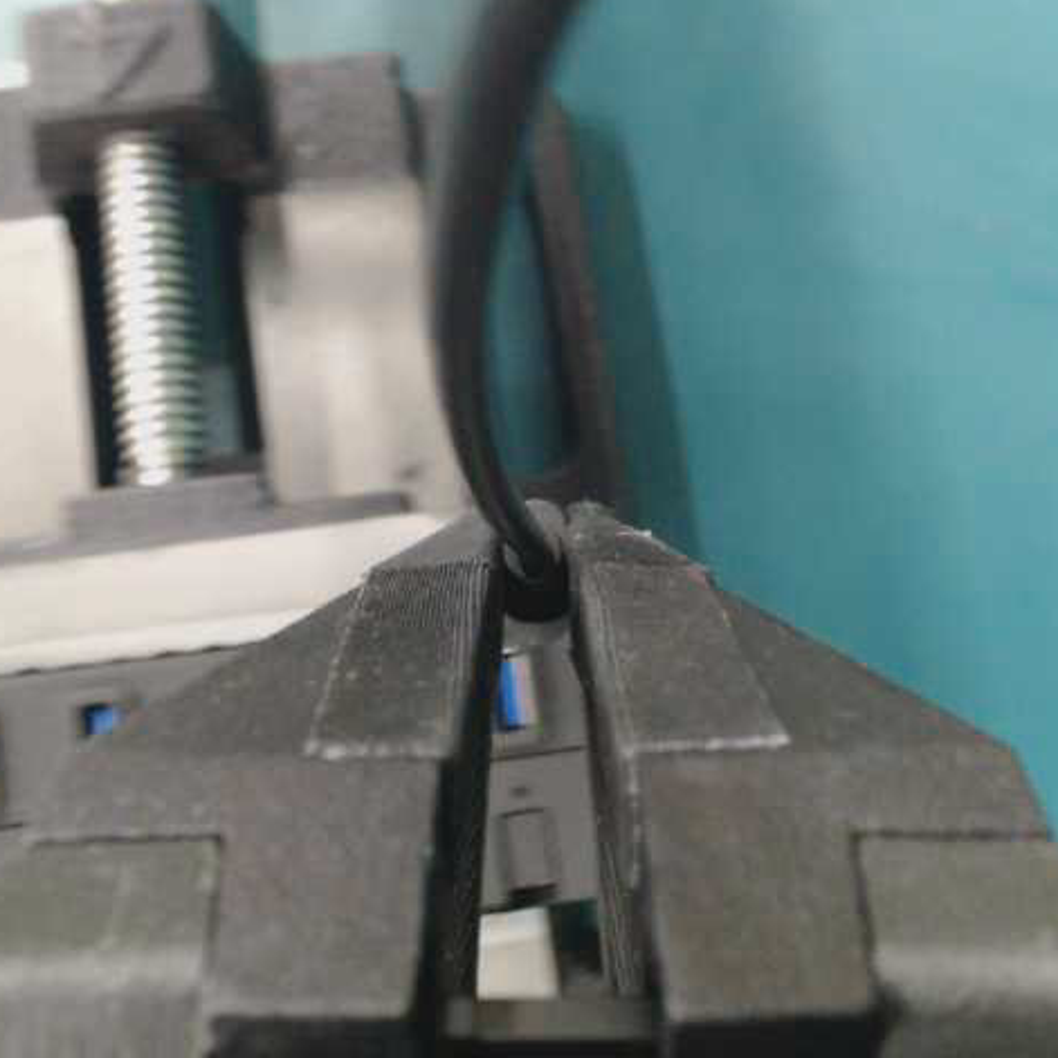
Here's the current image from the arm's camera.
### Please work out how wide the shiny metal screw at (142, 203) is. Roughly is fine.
14 mm

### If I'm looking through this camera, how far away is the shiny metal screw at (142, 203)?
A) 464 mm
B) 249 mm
B)

